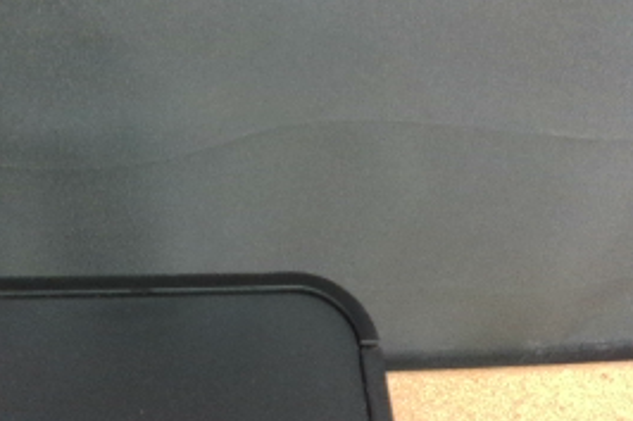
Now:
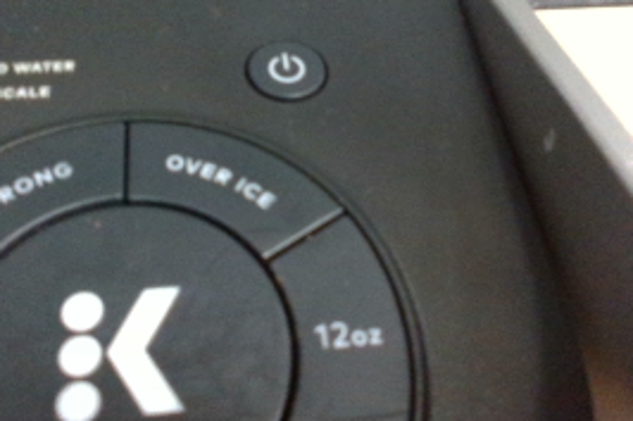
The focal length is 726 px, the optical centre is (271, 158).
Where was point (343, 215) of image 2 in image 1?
out of view
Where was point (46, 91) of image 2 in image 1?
out of view
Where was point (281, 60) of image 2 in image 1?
out of view
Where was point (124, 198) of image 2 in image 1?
out of view
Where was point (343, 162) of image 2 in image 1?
out of view
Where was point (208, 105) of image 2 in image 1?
out of view
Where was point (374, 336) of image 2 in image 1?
out of view
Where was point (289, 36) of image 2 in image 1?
out of view
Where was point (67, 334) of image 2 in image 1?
out of view
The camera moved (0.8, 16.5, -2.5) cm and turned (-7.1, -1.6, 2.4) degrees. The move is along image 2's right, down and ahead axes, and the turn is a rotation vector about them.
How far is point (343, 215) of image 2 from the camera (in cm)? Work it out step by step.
In image 1: out of view, so can't triangulate
Depth ≈ 9.9 cm
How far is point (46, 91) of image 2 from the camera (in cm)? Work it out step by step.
In image 1: out of view, so can't triangulate
Depth ≈ 10.9 cm
